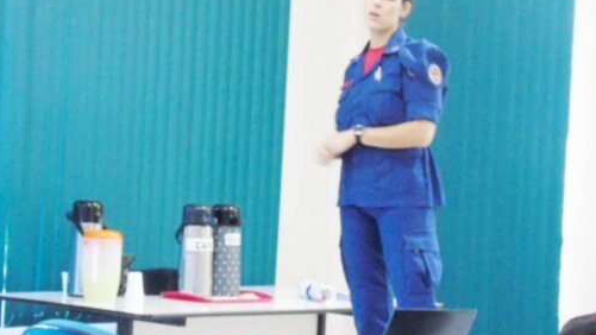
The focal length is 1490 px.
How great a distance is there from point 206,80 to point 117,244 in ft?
4.04

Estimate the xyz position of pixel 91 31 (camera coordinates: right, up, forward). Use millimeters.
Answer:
(-940, 620, 6717)

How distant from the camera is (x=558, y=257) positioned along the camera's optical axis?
283 inches

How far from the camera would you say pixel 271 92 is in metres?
7.39

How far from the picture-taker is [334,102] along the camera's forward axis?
7676 mm

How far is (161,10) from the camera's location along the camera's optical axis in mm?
6954

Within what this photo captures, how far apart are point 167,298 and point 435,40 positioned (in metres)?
2.09

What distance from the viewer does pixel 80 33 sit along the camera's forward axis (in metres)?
6.69

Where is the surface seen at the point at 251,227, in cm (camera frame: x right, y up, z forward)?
(-23, -30, 734)

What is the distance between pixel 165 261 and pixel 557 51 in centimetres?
212

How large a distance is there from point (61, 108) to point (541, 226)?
7.79 feet

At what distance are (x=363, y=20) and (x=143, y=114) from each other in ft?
4.67

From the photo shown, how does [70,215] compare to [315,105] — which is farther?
[315,105]

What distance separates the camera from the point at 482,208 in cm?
739

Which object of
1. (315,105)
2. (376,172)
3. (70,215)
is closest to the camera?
(376,172)

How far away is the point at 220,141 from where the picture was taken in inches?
283

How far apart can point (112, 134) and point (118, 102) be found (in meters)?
0.15

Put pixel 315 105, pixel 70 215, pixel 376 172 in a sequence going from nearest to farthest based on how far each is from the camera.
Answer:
pixel 376 172, pixel 70 215, pixel 315 105

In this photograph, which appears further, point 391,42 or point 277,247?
point 277,247

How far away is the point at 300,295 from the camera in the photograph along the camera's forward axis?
6709mm

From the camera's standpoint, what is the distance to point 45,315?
6592 mm

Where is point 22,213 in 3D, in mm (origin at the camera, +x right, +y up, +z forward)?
(-1219, -202, 6511)
